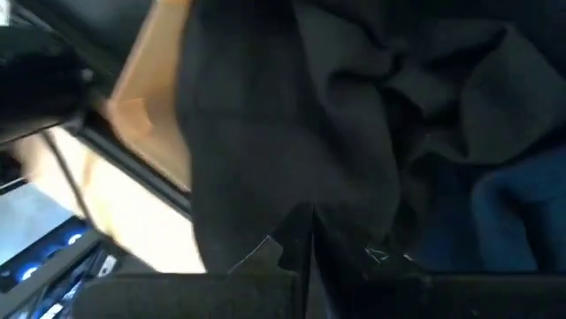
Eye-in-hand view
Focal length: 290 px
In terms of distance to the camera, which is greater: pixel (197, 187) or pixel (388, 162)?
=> pixel (197, 187)
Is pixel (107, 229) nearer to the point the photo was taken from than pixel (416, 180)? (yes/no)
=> no
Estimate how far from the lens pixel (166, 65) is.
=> around 16.9 cm
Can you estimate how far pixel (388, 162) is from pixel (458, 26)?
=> around 8.5 cm
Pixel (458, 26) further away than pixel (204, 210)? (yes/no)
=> no
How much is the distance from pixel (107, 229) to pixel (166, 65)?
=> around 23.9 cm
